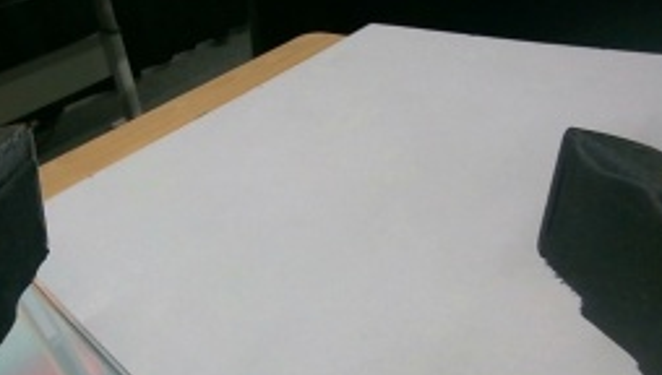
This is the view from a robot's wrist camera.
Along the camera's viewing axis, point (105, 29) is 64 in out.
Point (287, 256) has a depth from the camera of 13 in.
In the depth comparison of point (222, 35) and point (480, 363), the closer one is point (480, 363).
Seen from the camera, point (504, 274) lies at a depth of 12 in.
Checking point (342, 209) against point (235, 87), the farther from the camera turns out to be point (235, 87).
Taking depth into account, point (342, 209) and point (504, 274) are 4 in apart.
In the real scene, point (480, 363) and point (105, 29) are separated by 65 in, point to point.
